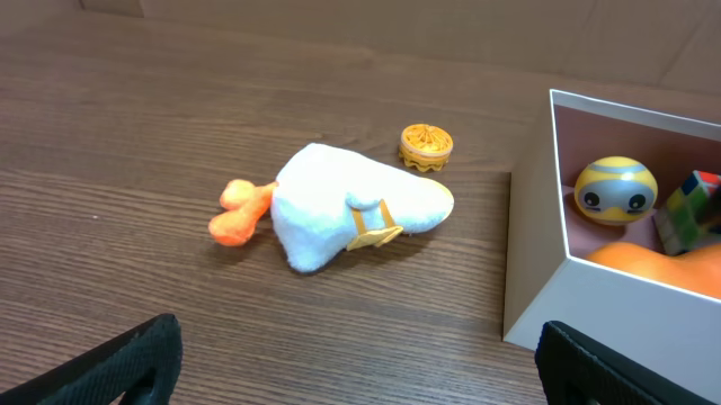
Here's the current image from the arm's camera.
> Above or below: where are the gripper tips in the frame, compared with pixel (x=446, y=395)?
Above.
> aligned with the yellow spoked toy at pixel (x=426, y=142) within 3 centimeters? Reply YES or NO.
NO.
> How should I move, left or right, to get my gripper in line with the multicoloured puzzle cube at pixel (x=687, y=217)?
Right.
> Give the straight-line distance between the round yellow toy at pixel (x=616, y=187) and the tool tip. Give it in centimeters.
28.7 centimeters.
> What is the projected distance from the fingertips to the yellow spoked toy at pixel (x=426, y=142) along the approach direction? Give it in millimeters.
279 millimeters.
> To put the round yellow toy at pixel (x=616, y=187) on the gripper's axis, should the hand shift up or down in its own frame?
Down.
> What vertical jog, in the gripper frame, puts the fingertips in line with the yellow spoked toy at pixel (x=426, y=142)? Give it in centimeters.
3.2 centimeters down.
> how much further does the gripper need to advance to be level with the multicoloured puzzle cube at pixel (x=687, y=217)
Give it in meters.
0.189 meters.
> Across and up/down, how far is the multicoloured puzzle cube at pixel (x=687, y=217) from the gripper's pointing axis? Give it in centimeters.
26.5 centimeters to the right / 6.7 centimeters down.
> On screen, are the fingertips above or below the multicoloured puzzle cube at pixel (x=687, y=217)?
Below.
